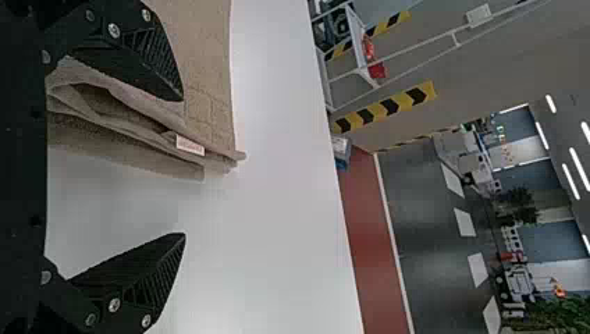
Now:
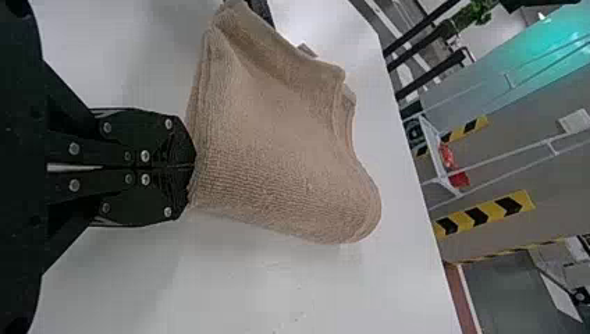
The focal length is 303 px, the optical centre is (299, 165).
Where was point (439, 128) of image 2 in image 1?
[364, 21]
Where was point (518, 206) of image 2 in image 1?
[423, 96]
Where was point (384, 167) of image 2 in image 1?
[276, 10]
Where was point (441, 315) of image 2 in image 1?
[316, 130]
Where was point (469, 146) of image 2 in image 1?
[389, 39]
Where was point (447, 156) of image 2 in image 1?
[369, 48]
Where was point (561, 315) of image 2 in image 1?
[450, 192]
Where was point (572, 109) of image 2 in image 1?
[479, 3]
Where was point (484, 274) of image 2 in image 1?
[395, 162]
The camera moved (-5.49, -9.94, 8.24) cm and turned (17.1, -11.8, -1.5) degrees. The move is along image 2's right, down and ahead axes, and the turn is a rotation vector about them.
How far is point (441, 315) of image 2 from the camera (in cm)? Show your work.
Same point in image 1: (316, 130)
Lens distortion: small
Without the rotation = (316, 130) rotated by (-17.1, 11.8, 1.5) degrees = (381, 223)
Disparity in y = 223 - 315 = -92 px
Pixels from centre = 223 - 165 = 58 px
Depth = (focal length * move down - pixels from centre * move ahead) / disparity = (303 * (-9.94) - 58 * 8.24) / (-92) = (-3011.82 - 477.92) / (-92) = -3489.74 / (-92) = 37.9 cm
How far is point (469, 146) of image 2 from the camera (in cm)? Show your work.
Same point in image 1: (389, 39)
Lens distortion: small
Without the rotation = (389, 39) rotated by (-17.1, 11.8, 1.5) degrees = (455, 133)
Disparity in x = 455 - 469 = -14 px
Pixels from centre = 455 - 299 = 156 px
Depth = (focal length * move right - pixels from centre * move ahead) / disparity = (303 * (-5.49) - 156 * 8.24) / (-14) = (-1663.47 - 1285.44) / (-14) = -2948.91 / (-14) = 210.6 cm
